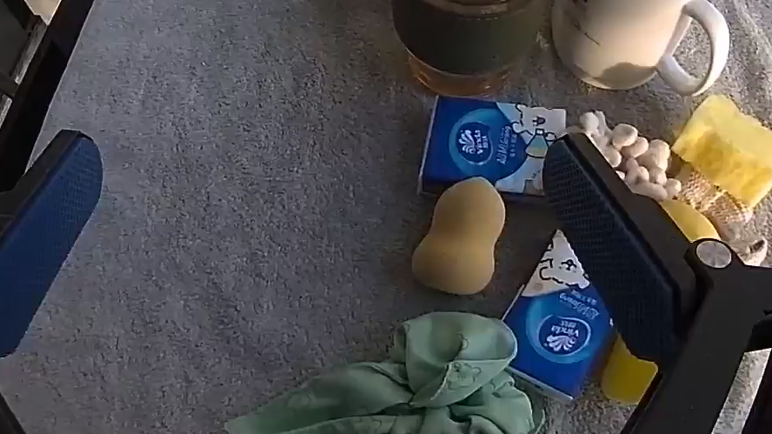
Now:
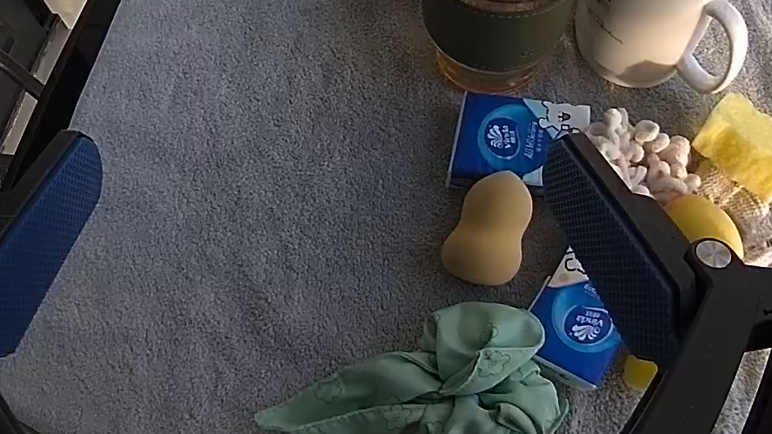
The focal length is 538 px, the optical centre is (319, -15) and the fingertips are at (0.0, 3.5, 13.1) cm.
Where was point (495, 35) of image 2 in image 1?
[466, 38]
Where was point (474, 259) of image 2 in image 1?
[445, 268]
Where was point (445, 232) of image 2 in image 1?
[416, 240]
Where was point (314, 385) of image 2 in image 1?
[284, 395]
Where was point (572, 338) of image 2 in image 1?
[547, 349]
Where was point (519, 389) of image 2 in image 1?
[491, 401]
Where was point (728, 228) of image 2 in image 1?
[716, 232]
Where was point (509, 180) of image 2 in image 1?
[481, 186]
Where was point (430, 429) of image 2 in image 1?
out of view
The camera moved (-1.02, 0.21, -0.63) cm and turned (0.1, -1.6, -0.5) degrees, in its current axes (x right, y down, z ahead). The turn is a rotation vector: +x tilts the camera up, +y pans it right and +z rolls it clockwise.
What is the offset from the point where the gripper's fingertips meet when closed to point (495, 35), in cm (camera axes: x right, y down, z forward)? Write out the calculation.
Same point in image 1: (466, 38)
Lens distortion: too large to triangulate
Depth by eye ≈ 25.8 cm
Right of the camera ≈ 8.8 cm
Down from the camera ≈ 2.5 cm
From the fingertips = (right, down, depth) - fingertips = (8.8, 2.5, 25.8) - (0.0, 3.5, 13.1) = (8.8, -1.0, 12.7) cm
Between the fingers? no
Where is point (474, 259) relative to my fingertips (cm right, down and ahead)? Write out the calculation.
Same point in image 1: (445, 268)
Lens distortion: too large to triangulate
Depth by eye ≈ 22.0 cm
Right of the camera ≈ 7.2 cm
Down from the camera ≈ 12.8 cm
From the fingertips = (right, down, depth) - fingertips = (7.2, 12.8, 22.0) - (0.0, 3.5, 13.1) = (7.2, 9.3, 8.9) cm
Between the fingers? no
